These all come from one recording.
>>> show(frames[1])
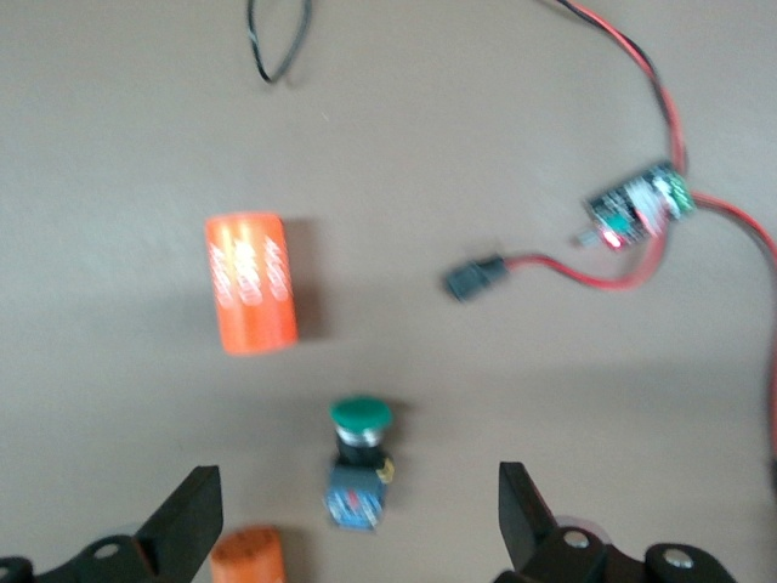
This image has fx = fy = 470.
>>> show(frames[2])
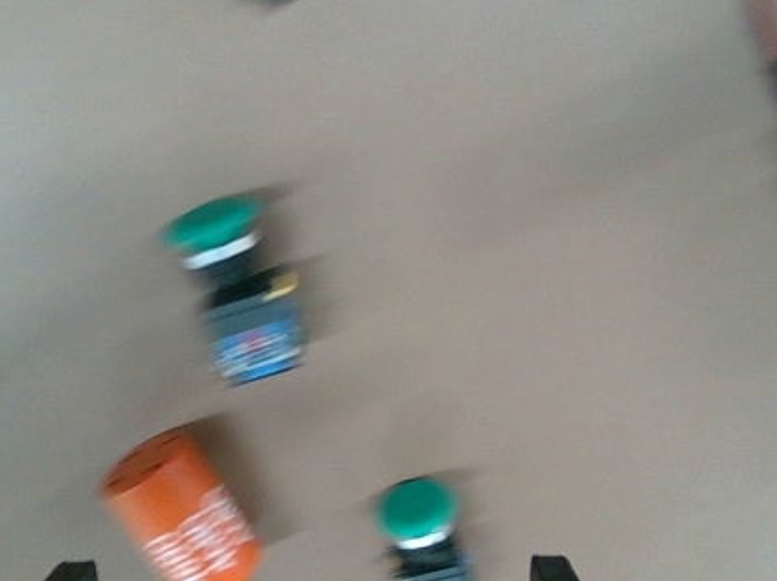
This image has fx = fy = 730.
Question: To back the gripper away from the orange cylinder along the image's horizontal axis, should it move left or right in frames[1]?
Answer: right

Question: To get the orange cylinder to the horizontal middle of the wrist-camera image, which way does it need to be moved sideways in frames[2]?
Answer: right

